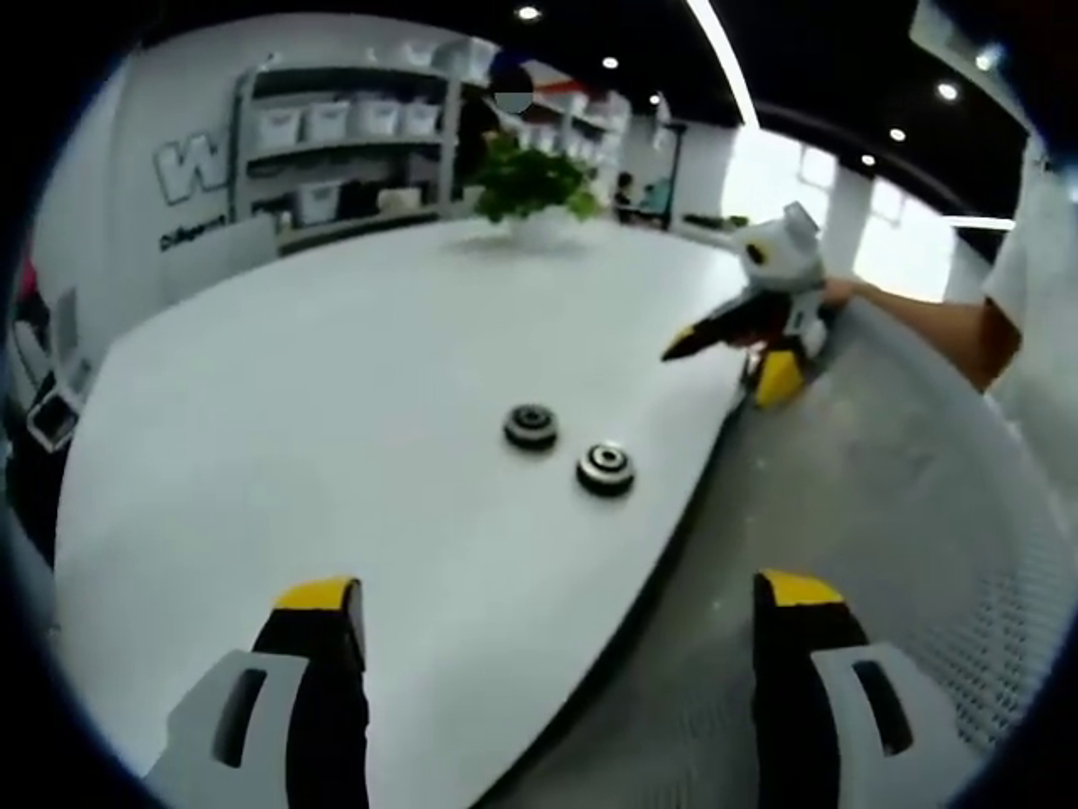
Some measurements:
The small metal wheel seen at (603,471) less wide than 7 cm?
yes
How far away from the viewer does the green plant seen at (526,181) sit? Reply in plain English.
The depth is 72.4 cm.
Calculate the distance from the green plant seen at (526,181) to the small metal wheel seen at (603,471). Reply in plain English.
Estimated: 76.8 cm.
